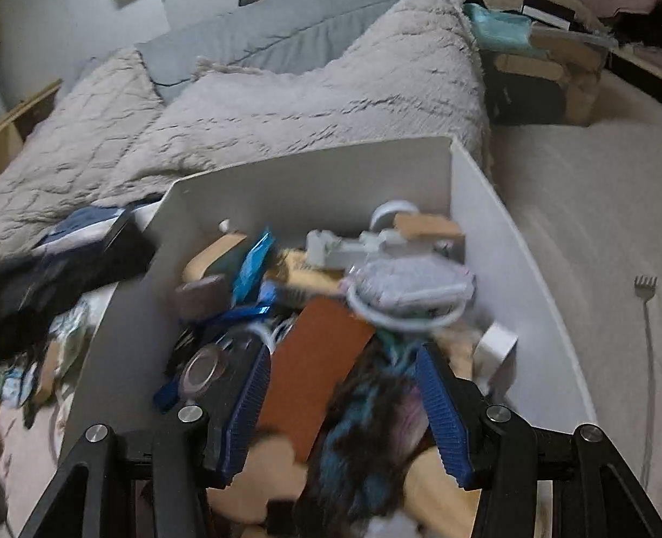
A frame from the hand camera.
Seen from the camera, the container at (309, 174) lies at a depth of 28.7 cm.
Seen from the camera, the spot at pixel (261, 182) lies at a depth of 29.4 cm.
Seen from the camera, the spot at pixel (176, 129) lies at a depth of 49.6 cm.
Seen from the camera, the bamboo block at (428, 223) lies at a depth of 28.1 cm.
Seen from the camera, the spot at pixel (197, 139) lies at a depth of 44.8 cm.
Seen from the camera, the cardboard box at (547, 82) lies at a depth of 42.2 cm.
